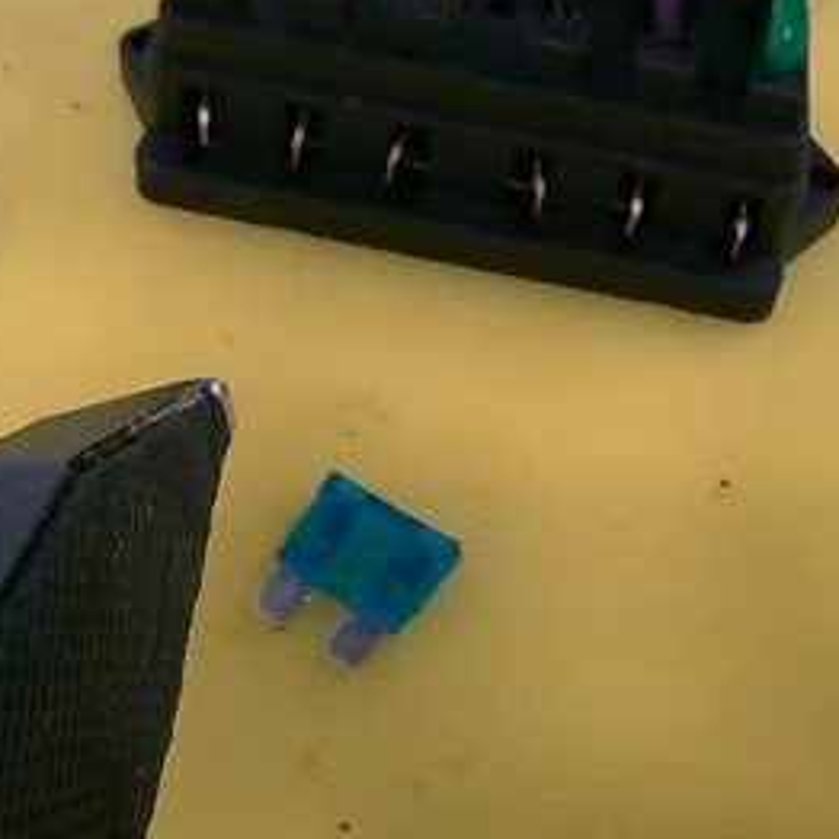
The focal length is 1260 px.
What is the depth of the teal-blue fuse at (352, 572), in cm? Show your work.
Real span: about 1.7 cm
Edges: (290, 535), (419, 613)
Apparent span = sqrt((419 - 290)^2 + (613 - 535)^2) = 151 px
Distance from the camera = focal length * real span / apparent span = 1260 * 1.7 / 151 = 14.2 cm
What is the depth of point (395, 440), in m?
0.16
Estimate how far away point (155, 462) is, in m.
0.09
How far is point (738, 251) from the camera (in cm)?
17.9
